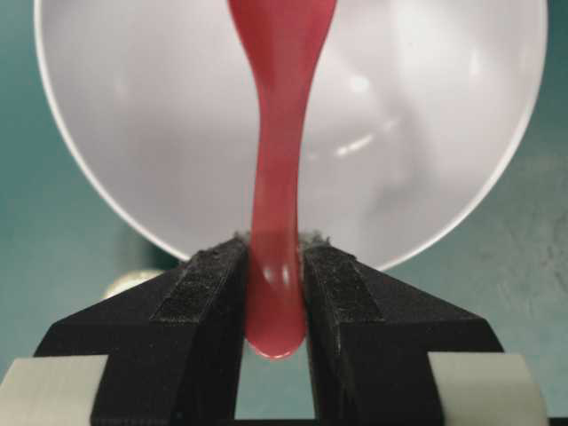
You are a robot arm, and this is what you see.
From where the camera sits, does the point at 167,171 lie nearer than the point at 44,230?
Yes
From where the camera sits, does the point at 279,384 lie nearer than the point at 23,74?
No
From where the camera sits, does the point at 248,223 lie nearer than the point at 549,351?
Yes
